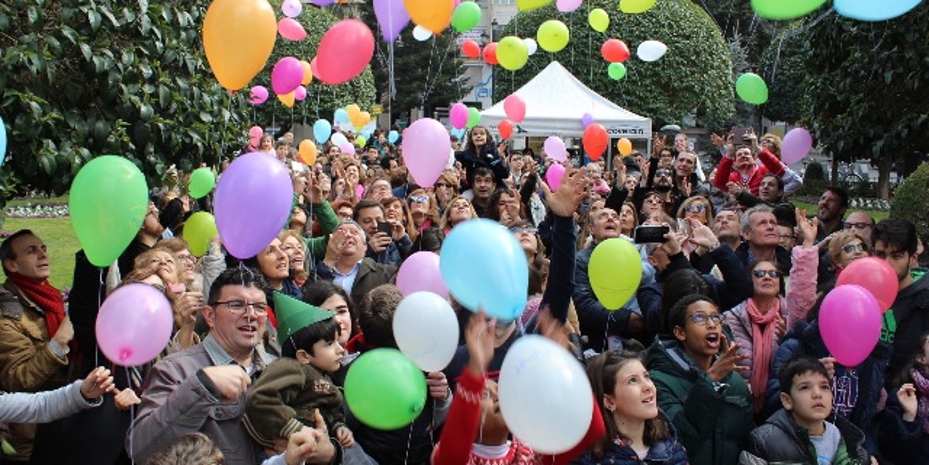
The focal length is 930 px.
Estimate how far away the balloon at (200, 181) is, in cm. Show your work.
Edges: (201, 167), (201, 198)
True size ≈ 20.6 cm
Size in the image = 198 − 167 = 31 px
Depth = focal length × true size / size in the image = 930 × 20.6 / 31 = 618.0 cm
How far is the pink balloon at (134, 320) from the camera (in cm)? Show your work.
Edges: (134, 283), (134, 366)
True size ≈ 28.8 cm
Size in the image = 366 − 283 = 83 px
Depth = focal length × true size / size in the image = 930 × 28.8 / 83 = 322.7 cm
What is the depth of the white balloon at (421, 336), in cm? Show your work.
Edges: (425, 291), (426, 372)
True size ≈ 28.4 cm
Size in the image = √((426 − 425)² + (372 − 291)²) = 81 px
Depth = focal length × true size / size in the image = 930 × 28.4 / 81 = 326.1 cm
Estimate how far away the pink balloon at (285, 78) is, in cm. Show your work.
Edges: (287, 56), (287, 93)
True size ≈ 30.8 cm
Size in the image = 93 − 56 = 37 px
Depth = focal length × true size / size in the image = 930 × 30.8 / 37 = 774.2 cm
